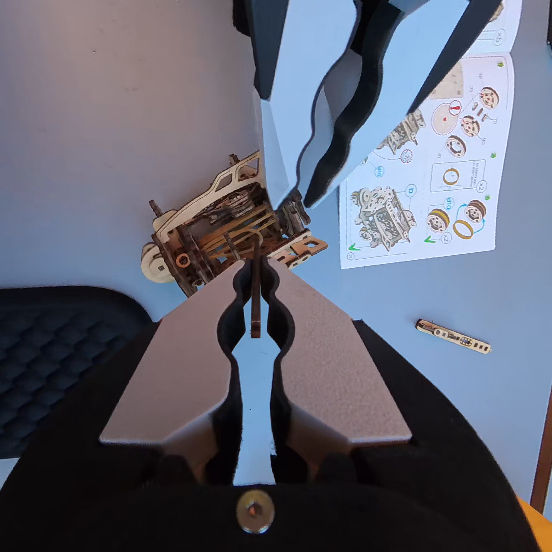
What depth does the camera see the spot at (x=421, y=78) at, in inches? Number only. 5.4
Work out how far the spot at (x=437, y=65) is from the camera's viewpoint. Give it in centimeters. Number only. 13.5
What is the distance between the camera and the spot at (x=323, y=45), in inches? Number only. 4.6
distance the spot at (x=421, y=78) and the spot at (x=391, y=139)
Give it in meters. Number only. 0.121
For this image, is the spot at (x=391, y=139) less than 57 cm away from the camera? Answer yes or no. yes
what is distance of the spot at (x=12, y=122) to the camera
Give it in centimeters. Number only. 20.4
